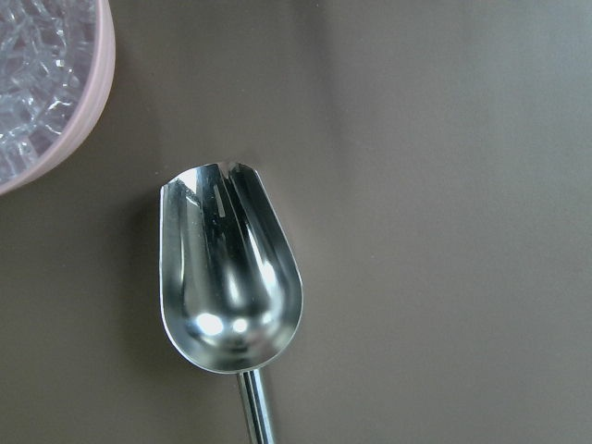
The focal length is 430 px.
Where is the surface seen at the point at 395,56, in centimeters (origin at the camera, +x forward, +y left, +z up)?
(32.8, -7.5, 12.6)

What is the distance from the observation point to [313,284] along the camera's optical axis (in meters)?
0.339

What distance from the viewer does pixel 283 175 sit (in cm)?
33.1

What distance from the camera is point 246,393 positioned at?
30.3 centimetres

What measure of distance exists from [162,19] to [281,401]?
1.014 ft

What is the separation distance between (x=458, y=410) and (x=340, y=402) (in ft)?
0.323

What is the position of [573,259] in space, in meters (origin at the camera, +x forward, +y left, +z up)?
(0.349, -0.226, -0.032)

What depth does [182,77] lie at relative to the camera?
0.321m

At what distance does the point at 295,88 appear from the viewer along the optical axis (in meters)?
0.326

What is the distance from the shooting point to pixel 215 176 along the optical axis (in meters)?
0.316

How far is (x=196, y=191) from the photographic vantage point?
0.314 metres

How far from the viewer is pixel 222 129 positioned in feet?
1.067

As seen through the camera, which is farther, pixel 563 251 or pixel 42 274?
pixel 563 251

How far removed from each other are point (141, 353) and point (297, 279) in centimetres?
14.1

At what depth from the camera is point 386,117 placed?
1.088 ft

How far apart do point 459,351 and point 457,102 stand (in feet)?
0.656

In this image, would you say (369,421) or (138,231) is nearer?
(138,231)

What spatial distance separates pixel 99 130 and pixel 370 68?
210 mm

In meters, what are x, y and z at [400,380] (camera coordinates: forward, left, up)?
(0.349, -0.085, -0.131)

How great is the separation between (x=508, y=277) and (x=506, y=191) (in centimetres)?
7.1
